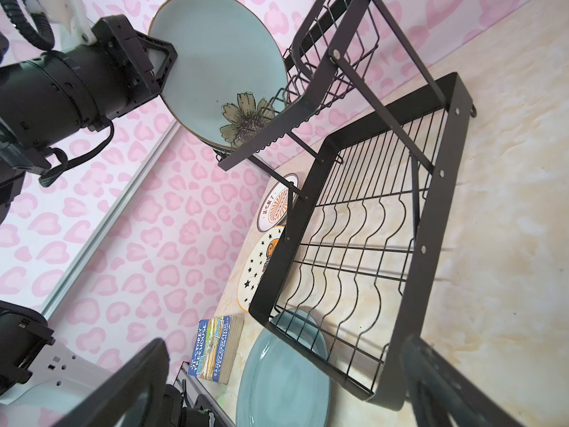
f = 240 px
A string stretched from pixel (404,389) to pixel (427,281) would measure 10.3cm.
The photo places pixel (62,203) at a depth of 65.9cm.
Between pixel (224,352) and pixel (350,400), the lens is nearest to pixel (350,400).
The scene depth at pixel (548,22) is 33.8cm.
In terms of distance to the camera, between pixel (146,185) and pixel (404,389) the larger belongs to pixel (146,185).
